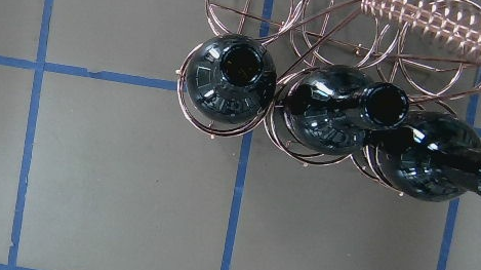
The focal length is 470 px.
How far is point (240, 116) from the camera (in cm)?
37.3
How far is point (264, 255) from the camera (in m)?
0.536
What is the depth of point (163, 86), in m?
0.531
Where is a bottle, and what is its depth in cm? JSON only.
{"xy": [230, 72], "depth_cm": 27.7}
